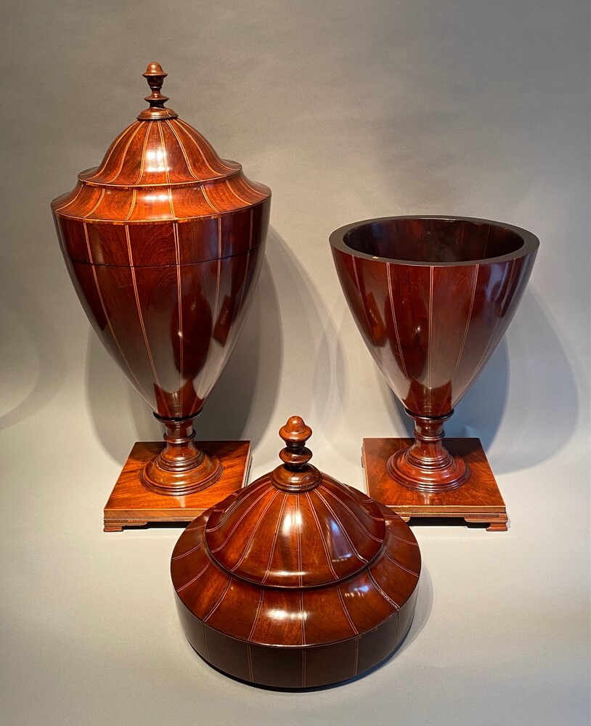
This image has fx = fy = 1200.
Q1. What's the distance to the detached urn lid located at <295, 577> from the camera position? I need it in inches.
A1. About 58.0 in.

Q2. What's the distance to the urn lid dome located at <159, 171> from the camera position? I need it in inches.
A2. About 64.4 in.

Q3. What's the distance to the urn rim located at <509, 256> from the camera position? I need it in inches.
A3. About 64.0 in.

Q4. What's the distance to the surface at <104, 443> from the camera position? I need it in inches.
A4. About 79.7 in.

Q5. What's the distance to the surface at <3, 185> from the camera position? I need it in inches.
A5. About 76.7 in.

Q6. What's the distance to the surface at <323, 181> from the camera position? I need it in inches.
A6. About 75.2 in.

